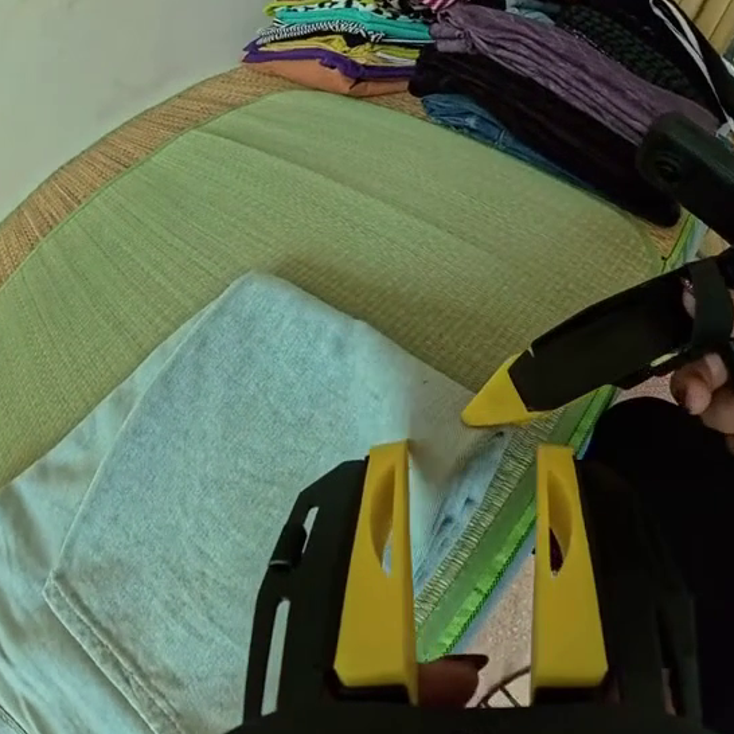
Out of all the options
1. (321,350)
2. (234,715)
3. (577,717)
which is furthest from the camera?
(321,350)

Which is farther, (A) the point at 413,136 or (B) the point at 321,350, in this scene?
(A) the point at 413,136

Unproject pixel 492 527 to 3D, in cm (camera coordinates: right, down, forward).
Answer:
(7.8, 10.1, 21.6)

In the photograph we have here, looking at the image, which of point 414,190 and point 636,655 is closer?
point 636,655

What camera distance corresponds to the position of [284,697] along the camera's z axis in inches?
2.08

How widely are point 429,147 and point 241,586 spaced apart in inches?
21.39

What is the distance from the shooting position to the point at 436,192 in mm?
424

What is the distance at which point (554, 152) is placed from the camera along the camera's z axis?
43.4cm

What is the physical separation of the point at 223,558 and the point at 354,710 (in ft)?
0.70

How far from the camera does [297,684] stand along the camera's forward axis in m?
0.06

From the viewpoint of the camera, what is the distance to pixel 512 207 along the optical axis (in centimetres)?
40.8

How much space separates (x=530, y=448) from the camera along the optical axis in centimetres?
23.4

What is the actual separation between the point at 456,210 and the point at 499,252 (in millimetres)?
79

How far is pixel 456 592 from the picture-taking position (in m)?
0.20

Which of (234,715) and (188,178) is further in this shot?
(188,178)

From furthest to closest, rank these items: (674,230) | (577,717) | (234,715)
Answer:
(674,230), (234,715), (577,717)

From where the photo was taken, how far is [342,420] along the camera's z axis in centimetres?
25.7

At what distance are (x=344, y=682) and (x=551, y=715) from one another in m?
0.04

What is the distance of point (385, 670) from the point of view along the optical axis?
5.4 cm

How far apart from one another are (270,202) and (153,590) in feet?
1.30

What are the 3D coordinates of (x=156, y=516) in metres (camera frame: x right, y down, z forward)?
(-0.157, 0.094, 0.243)

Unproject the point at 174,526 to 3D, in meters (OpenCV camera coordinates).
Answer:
(-0.141, 0.099, 0.237)

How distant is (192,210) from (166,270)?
0.10 meters
